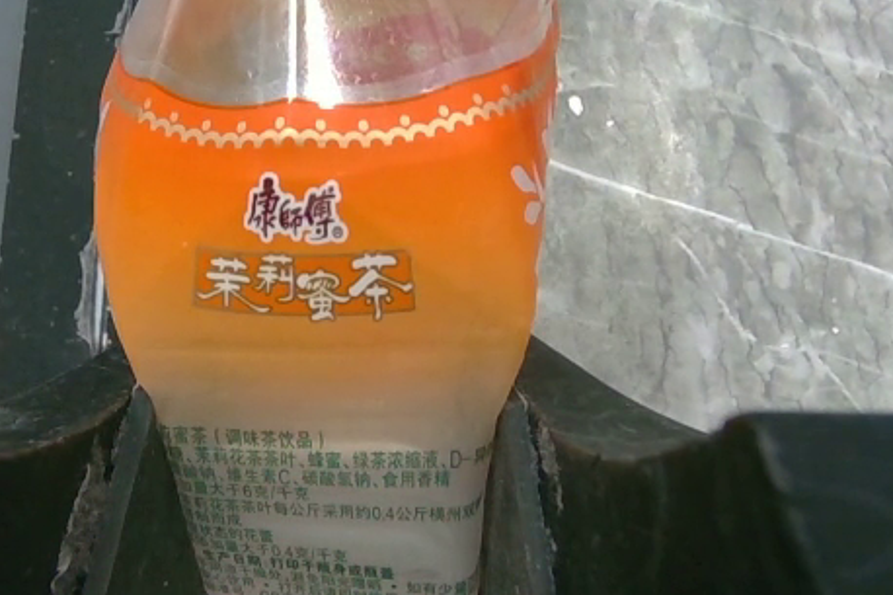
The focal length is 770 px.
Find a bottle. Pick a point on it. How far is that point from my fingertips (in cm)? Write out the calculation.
Where the fingertips would meet: at (345, 287), depth ≈ 14.9 cm
Bottle: at (330, 88), depth ≈ 8.0 cm
Forward = object depth - fingertip depth = 8.0 - 14.9 = -6.9 cm
Right of the fingertips ≈ 0.1 cm
Down from the fingertips ≈ -2.9 cm
Total distance = sqrt(forward^2 + right^2 + down^2) = sqrt((-6.9)^2 + 0.1^2 + (-2.9)^2) = 7.5 cm
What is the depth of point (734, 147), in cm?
29.0
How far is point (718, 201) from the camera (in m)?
0.29
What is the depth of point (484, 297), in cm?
7.9
